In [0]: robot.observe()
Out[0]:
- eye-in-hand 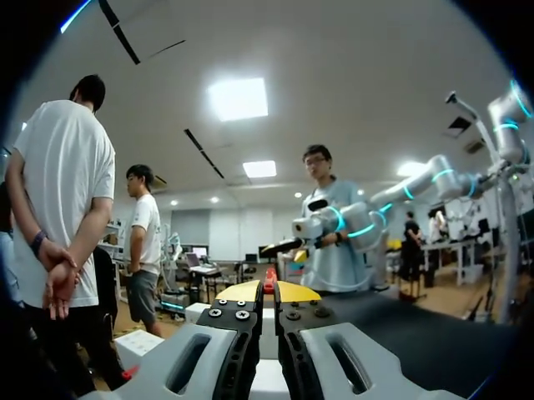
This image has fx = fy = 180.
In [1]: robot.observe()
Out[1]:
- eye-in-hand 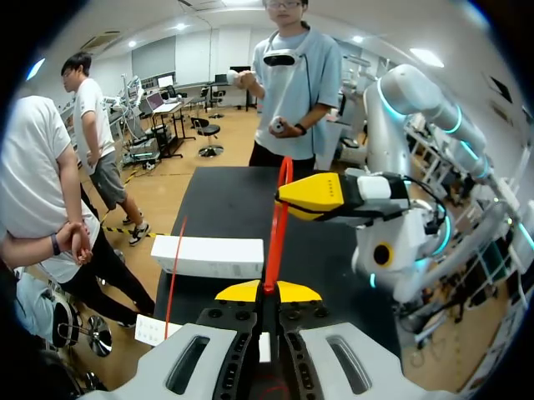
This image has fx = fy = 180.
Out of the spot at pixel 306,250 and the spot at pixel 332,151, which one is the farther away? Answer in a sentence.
Looking at the spot at pixel 306,250 and the spot at pixel 332,151, the one further back is the spot at pixel 332,151.
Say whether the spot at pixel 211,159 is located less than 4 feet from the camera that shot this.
no
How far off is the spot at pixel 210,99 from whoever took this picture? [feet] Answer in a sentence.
The range from the camera to the spot at pixel 210,99 is 10.3 feet.
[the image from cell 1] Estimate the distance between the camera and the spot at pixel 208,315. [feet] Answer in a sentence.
The camera sees the spot at pixel 208,315 at a depth of 0.2 feet.
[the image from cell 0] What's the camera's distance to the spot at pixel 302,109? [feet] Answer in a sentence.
From where the picture was taken, the spot at pixel 302,109 is about 6.3 feet away.
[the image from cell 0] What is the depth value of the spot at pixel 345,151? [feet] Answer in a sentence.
The distance from the camera to the spot at pixel 345,151 is 9.4 feet.
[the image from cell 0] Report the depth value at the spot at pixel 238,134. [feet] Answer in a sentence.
The camera's distance to the spot at pixel 238,134 comes out to 7.8 feet.
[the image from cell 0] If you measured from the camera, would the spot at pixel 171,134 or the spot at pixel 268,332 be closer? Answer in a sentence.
When the spot at pixel 171,134 and the spot at pixel 268,332 are compared by distance to the camera, the closer is the spot at pixel 268,332.
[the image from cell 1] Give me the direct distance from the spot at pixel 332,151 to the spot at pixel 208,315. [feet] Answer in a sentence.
The distance from the spot at pixel 332,151 to the spot at pixel 208,315 is 6.7 feet.
